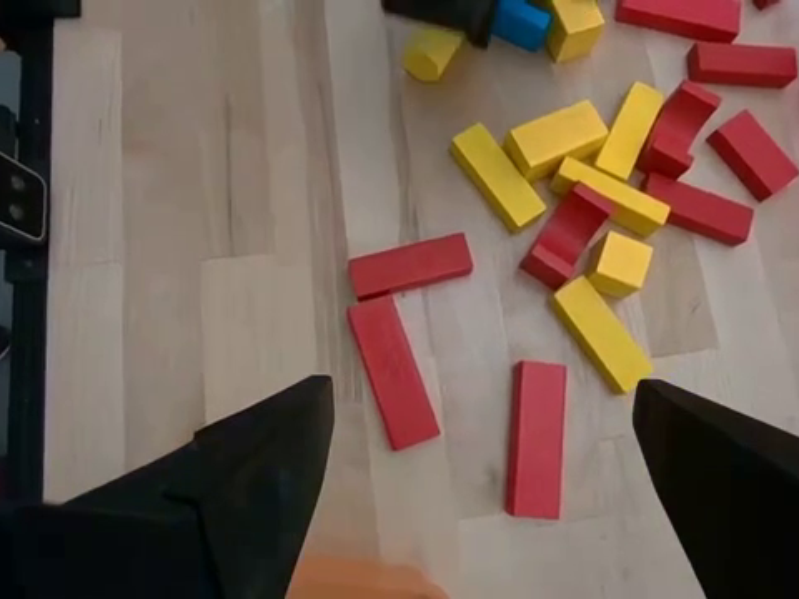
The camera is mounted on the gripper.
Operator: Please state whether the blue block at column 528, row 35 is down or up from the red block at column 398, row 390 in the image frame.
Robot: up
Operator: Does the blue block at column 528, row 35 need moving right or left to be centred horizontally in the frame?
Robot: left
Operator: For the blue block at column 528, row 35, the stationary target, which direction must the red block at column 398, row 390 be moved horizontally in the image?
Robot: right
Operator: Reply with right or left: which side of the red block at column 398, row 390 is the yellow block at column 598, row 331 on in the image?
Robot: right
